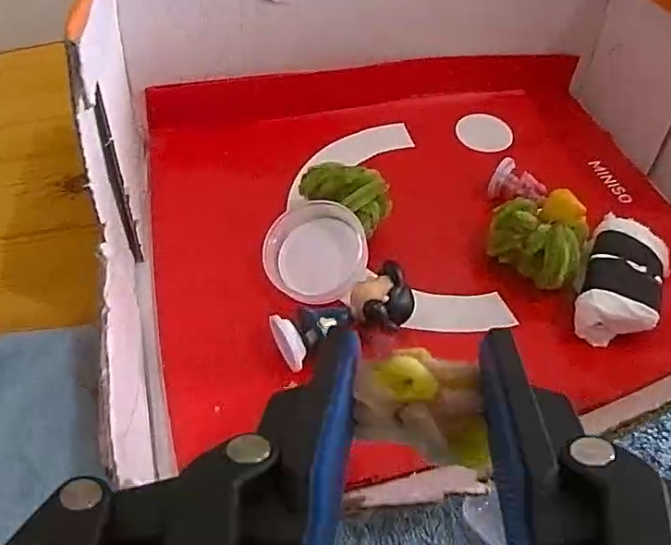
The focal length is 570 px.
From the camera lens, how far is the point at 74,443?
18.2cm

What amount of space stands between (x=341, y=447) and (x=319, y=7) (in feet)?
0.76

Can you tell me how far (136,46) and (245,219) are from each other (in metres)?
0.10

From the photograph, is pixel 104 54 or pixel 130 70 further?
pixel 130 70

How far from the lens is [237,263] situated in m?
0.23

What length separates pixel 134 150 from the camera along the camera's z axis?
0.806 feet

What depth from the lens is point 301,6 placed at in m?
0.26

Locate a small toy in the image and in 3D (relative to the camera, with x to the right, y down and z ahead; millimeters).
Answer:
[414, 393], at (15, 24, 110)

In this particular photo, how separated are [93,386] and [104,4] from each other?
0.14 meters

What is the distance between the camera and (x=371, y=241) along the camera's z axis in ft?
0.81

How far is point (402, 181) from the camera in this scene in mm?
273

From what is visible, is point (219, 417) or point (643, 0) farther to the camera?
point (643, 0)

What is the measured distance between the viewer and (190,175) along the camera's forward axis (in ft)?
0.88

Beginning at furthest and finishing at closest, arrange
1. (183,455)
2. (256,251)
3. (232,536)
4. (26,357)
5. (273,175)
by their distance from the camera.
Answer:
(273,175) → (256,251) → (26,357) → (183,455) → (232,536)

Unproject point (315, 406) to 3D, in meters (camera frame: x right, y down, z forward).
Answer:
(-0.004, 0.023, 0.097)

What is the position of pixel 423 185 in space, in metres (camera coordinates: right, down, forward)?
(0.043, -0.042, 0.271)

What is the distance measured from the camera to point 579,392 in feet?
0.64

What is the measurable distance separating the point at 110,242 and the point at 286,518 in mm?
138
